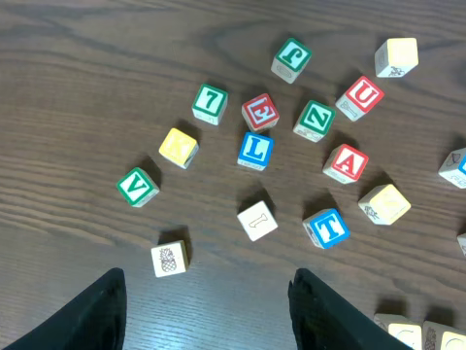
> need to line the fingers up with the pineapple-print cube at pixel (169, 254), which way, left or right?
left
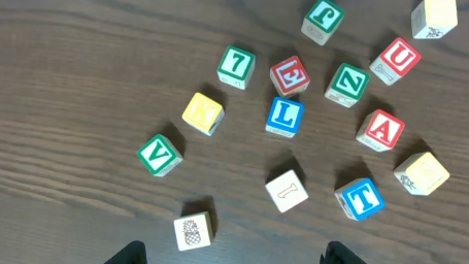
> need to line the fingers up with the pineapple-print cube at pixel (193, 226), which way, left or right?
left
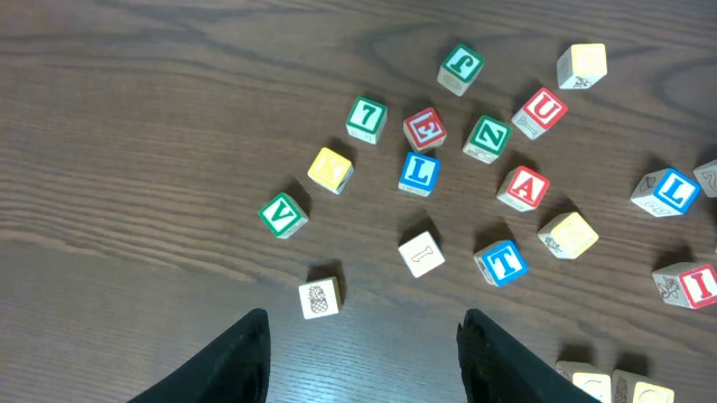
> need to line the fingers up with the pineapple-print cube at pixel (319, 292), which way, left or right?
left
